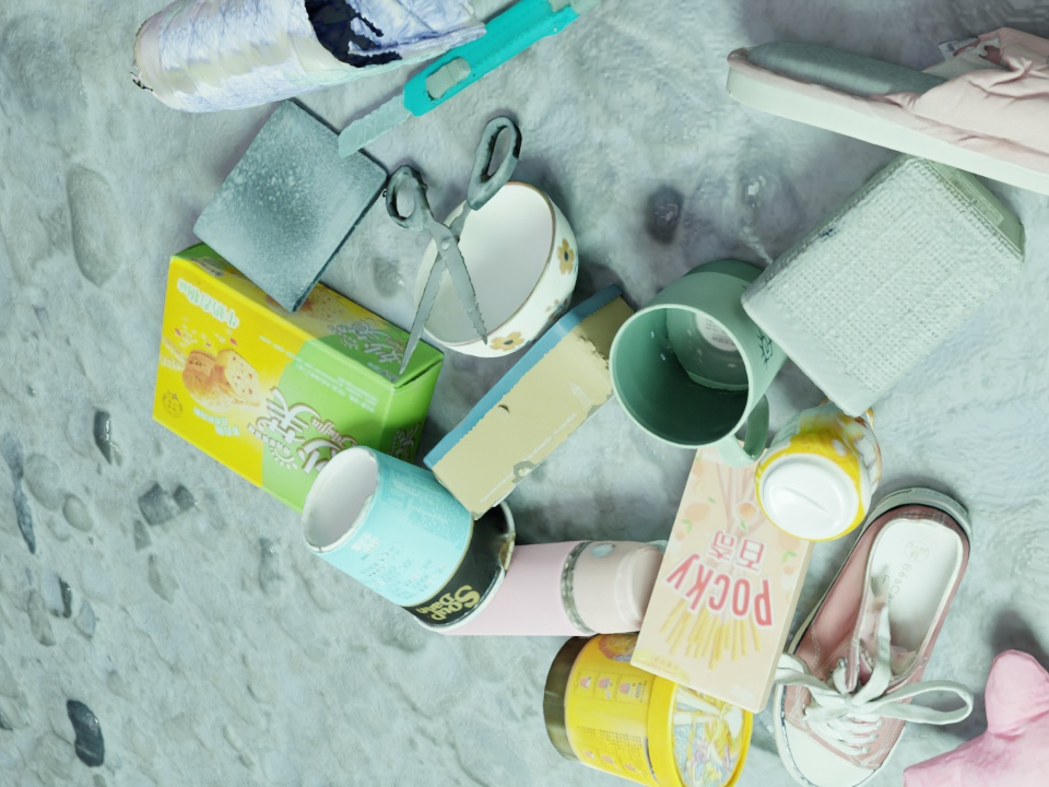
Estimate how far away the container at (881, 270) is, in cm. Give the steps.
Opposite edges: (793, 362), (984, 184)
Real size ≈ 13.8 cm
Size in pixels = √((984 − 793)² + (362 − 184)²) = 261 px
Focal length ≈ 1000 px
Distance = focal length × real size ÷ size in pixels = 1000 × 13.8 ÷ 261 = 52.9 cm
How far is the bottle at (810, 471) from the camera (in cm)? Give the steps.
Opposite edges: (823, 402), (823, 541)
Real size ≈ 7.9 cm
Size in pixels = 541 − 402 = 139 px
Distance = focal length × real size ÷ size in pixels = 1000 × 7.9 ÷ 139 = 56.8 cm
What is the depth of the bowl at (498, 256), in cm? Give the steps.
Opposite edges: (536, 187), (468, 356)
Real size ≈ 11.6 cm
Size in pixels = √((536 − 468)² + (356 − 187)²) = 182 px
Distance = focal length × real size ÷ size in pixels = 1000 × 11.6 ÷ 182 = 63.7 cm
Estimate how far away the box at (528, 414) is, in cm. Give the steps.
Opposite edges: (449, 491), (632, 308)
Real size ≈ 17.0 cm
Size in pixels = √((632 − 449)² + (491 − 308)²) = 259 px
Distance = focal length × real size ÷ size in pixels = 1000 × 17.0 ÷ 259 = 65.6 cm
